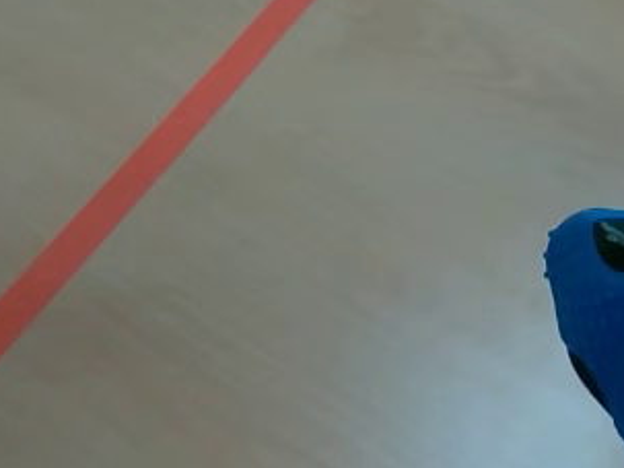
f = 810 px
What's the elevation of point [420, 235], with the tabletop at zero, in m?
Approximately 0.000 m
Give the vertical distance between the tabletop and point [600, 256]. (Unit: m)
Approximately 0.239 m
